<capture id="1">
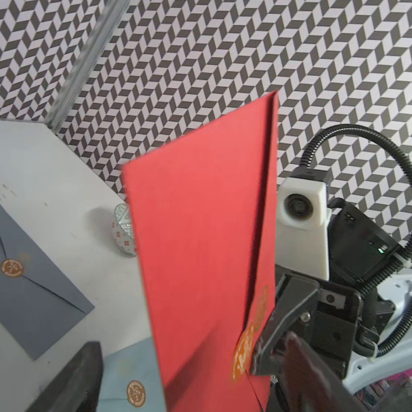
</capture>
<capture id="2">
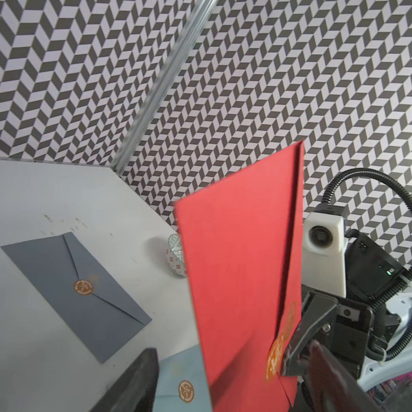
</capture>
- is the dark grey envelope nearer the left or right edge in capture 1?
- left
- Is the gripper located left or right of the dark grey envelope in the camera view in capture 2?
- right
